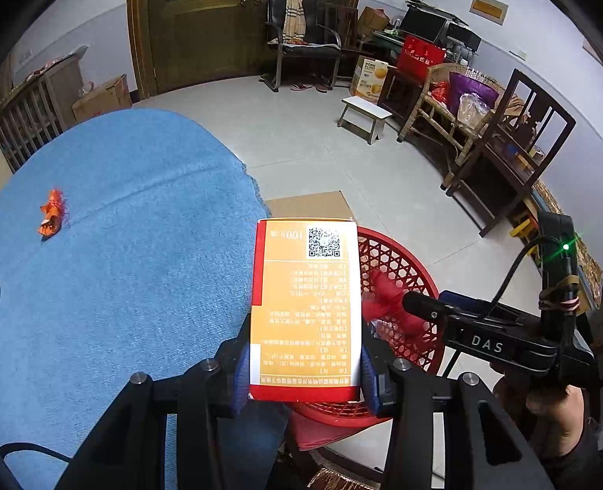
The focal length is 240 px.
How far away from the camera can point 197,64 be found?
1.705 m

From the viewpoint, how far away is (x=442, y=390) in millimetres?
61

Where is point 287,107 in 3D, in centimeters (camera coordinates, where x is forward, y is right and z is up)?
(163.5, -10.7, 106.6)

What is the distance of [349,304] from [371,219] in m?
1.057

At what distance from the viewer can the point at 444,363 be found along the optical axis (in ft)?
2.420

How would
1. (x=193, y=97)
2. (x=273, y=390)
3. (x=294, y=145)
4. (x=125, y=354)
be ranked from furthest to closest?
(x=193, y=97) > (x=294, y=145) > (x=125, y=354) > (x=273, y=390)

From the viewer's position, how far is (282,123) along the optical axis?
1.478m

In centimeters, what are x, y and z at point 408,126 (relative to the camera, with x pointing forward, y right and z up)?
(144.1, 76.1, 85.2)

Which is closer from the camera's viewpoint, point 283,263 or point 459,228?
point 283,263

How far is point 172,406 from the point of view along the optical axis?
58 mm

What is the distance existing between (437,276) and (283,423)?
1.006m

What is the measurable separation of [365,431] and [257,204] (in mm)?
761

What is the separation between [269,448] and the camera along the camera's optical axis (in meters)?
0.152

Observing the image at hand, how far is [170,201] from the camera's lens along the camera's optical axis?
0.783 feet

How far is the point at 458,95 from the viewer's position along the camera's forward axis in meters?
1.017

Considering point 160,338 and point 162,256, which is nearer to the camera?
point 160,338

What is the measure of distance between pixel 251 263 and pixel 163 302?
8.8cm
